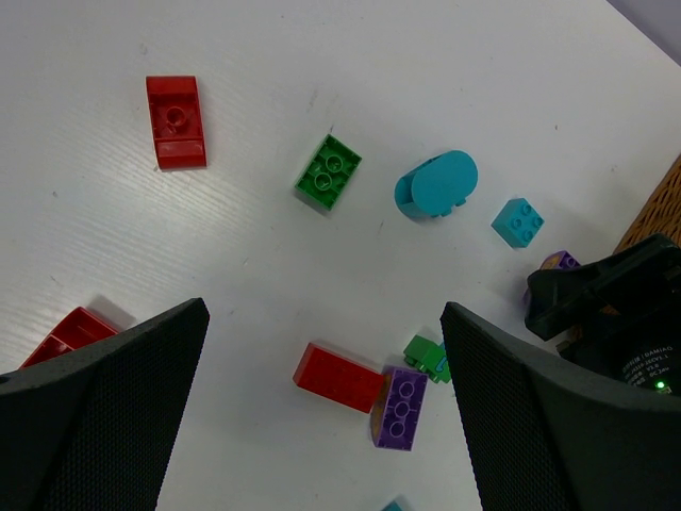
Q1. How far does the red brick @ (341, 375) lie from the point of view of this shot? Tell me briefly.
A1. From where the picture was taken, the red brick @ (341, 375) is about 31.3 centimeters away.

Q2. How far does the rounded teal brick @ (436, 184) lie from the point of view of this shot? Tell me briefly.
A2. From where the picture was taken, the rounded teal brick @ (436, 184) is about 31.8 centimeters away.

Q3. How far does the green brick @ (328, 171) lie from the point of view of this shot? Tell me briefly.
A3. From where the picture was taken, the green brick @ (328, 171) is about 30.6 centimeters away.

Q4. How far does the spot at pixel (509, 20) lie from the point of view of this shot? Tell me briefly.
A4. From where the picture was taken, the spot at pixel (509, 20) is about 37.0 centimeters away.

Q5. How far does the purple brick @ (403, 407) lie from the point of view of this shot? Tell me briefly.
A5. From where the picture was taken, the purple brick @ (403, 407) is about 33.0 centimeters away.

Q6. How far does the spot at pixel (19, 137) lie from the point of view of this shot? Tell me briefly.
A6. From where the picture was taken, the spot at pixel (19, 137) is about 26.3 centimeters away.

